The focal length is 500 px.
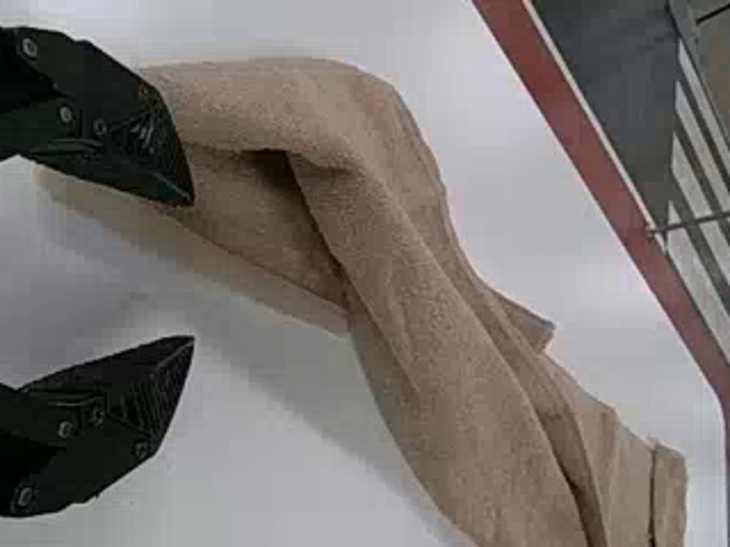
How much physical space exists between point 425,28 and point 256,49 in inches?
7.08

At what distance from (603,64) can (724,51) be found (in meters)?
5.211

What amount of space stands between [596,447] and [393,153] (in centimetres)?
32.2

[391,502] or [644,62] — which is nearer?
[391,502]

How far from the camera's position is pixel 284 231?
0.260 meters

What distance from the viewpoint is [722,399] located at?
361.3 cm

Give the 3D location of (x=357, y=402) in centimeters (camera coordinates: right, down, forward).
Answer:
(-0.4, 7.1, 27.4)

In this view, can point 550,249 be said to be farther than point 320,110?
Yes

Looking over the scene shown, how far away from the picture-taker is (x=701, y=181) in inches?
180.50

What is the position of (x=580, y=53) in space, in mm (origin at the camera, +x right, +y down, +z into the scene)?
(1359, -1390, 3080)

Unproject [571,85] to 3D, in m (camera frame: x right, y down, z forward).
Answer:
(1.196, -1.091, 2.835)

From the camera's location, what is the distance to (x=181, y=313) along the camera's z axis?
21.9 centimetres

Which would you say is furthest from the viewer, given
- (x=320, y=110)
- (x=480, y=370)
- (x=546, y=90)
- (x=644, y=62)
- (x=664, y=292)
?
(x=644, y=62)

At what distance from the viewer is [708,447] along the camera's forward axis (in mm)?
661

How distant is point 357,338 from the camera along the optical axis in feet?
0.925

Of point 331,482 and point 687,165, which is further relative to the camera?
point 687,165

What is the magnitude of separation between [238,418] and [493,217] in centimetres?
27.3

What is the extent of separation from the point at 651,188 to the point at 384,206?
3873 mm

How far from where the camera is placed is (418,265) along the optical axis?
267 millimetres

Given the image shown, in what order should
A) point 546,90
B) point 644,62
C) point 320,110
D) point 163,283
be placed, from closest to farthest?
1. point 163,283
2. point 320,110
3. point 546,90
4. point 644,62

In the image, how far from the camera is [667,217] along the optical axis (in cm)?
361.0

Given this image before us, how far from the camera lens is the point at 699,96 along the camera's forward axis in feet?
17.546

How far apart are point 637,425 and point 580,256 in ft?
0.633
